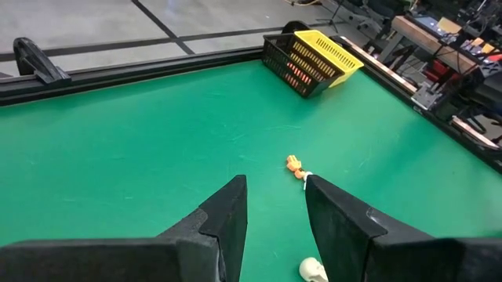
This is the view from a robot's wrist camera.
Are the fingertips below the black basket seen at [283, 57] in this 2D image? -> yes
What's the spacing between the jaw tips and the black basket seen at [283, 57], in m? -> 0.419m
